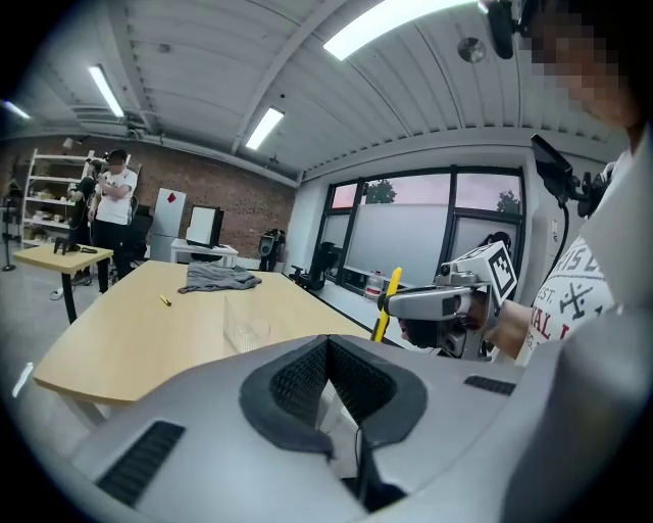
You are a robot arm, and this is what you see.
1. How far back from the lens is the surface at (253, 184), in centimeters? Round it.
356 centimeters or so.
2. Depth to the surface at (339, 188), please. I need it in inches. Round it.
Depth: 142 inches.
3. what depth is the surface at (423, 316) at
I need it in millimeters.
Approximately 148 millimeters.
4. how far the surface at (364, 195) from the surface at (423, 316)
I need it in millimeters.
3245 millimeters
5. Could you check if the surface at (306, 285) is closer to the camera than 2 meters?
No.
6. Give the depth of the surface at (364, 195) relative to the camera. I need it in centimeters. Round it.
It's 299 centimeters away.
